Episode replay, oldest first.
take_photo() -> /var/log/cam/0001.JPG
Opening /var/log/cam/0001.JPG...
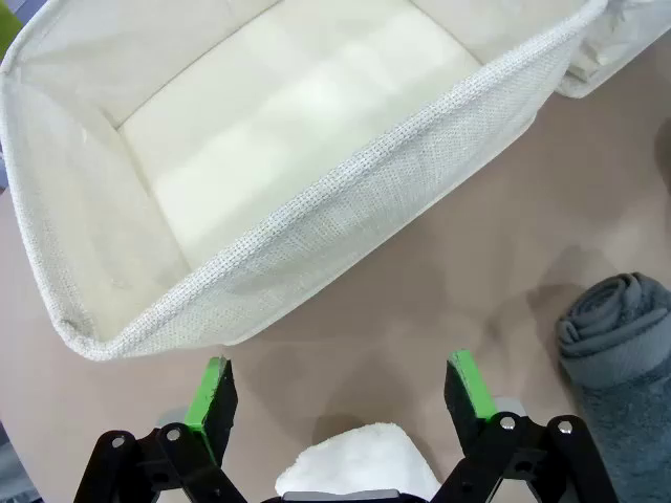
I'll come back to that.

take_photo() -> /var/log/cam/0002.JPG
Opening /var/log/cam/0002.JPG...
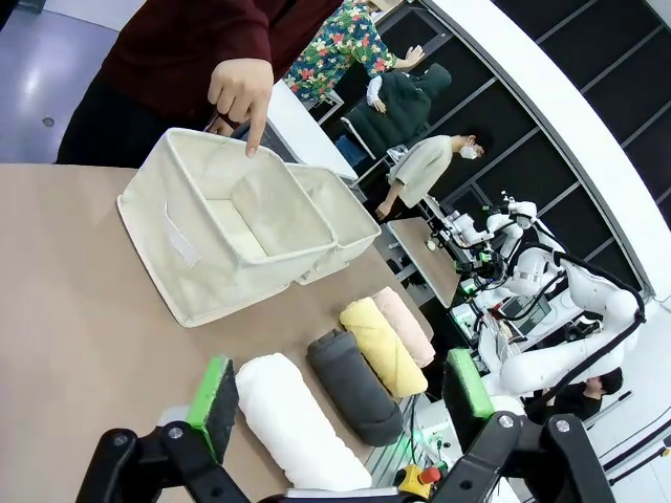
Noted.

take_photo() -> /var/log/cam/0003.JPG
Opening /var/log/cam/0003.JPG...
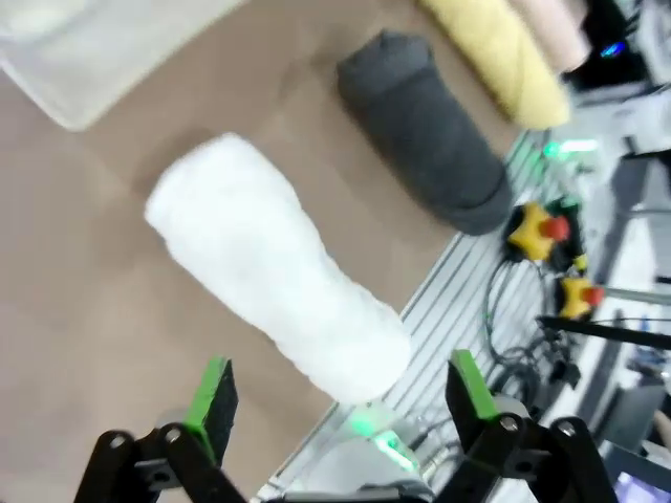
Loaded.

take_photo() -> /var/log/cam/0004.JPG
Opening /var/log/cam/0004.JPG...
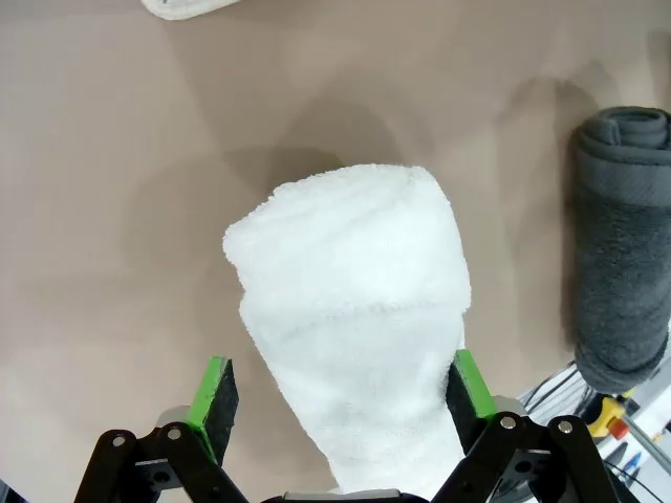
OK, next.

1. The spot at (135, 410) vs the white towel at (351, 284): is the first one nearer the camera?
No.
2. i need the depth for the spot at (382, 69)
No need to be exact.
Somewhere near 155mm.
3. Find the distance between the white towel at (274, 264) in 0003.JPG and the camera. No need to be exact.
That's 226mm.
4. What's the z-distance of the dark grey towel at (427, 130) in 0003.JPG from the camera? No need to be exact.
285mm from the camera.
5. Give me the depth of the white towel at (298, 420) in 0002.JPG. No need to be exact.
Roughly 404mm.
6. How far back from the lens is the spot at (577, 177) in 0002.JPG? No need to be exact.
I'd say 3544mm.
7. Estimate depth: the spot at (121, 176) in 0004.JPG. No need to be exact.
That's 145mm.
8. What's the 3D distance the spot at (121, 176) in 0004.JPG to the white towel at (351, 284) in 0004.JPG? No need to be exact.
110mm or so.
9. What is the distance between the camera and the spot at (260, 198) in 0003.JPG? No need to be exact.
Roughly 223mm from the viewpoint.
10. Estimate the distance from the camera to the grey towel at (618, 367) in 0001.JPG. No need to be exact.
Roughly 151mm from the viewpoint.
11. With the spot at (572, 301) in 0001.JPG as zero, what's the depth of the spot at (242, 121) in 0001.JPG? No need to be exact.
The spot at (242, 121) in 0001.JPG is farther by 39mm.
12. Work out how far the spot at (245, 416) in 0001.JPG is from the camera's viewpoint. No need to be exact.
The spot at (245, 416) in 0001.JPG sits about 240mm away.
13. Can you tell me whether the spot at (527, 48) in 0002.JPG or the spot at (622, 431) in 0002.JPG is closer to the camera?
The spot at (622, 431) in 0002.JPG is closer.
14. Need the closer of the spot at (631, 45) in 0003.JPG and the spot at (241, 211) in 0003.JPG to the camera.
The spot at (241, 211) in 0003.JPG is nearer the lens.
